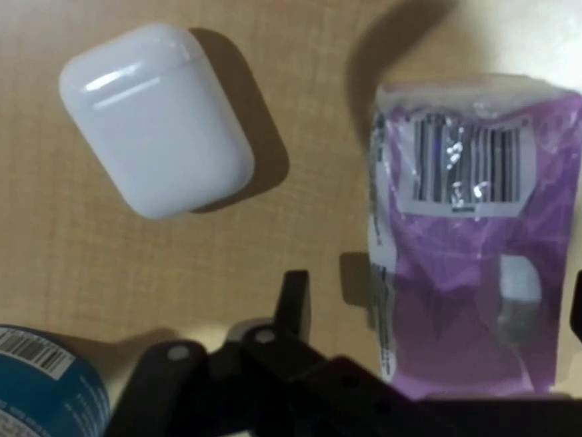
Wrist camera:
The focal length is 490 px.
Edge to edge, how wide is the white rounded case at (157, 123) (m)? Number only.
0.043
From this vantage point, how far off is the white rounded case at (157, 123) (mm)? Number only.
144
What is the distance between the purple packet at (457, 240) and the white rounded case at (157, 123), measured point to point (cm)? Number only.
9.7
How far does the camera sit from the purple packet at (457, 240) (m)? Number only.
0.153
